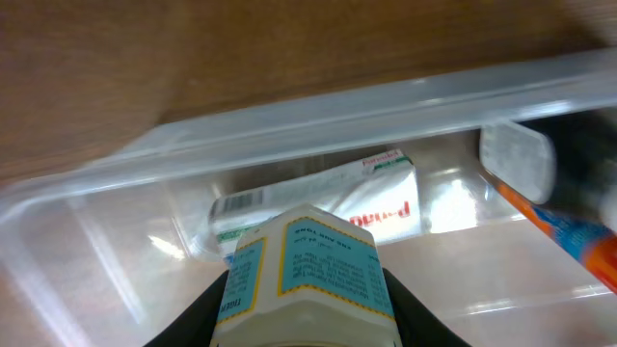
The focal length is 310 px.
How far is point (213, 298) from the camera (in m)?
0.07
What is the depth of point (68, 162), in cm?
20.0
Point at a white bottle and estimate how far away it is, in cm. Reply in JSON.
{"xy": [305, 297], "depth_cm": 6.6}
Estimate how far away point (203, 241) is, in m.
0.23
